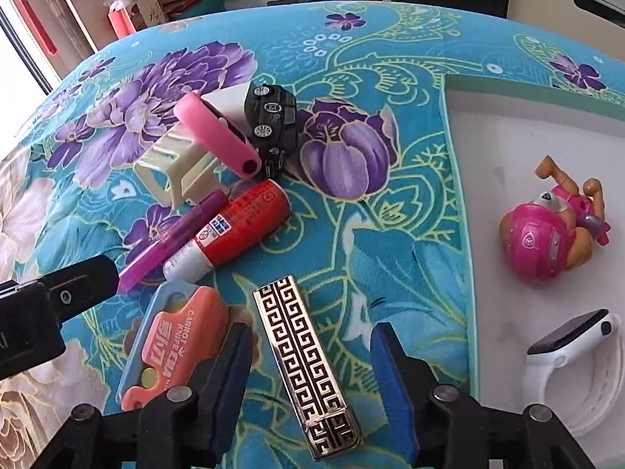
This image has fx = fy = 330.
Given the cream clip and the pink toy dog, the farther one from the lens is the cream clip.
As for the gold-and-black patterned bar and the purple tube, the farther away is the purple tube.
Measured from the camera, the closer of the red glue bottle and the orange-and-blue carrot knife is the orange-and-blue carrot knife.
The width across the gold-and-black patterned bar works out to 20 mm.
